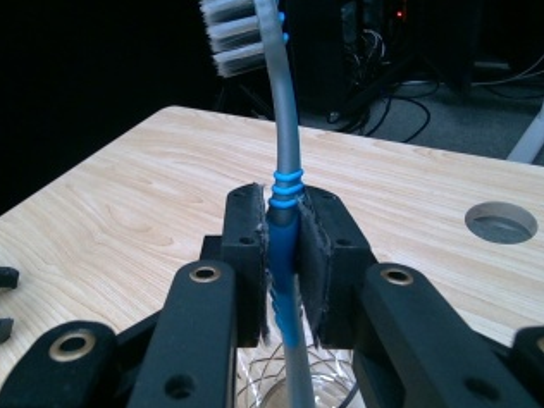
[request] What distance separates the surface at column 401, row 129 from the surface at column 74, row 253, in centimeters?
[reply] Roughly 144.5 centimeters.
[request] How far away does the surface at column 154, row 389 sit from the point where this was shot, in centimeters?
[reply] Roughly 4.7 centimeters.
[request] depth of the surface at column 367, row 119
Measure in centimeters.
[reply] Roughly 167.9 centimeters.
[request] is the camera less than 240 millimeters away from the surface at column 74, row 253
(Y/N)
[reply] N.
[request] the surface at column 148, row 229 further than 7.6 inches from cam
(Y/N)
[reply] Y.
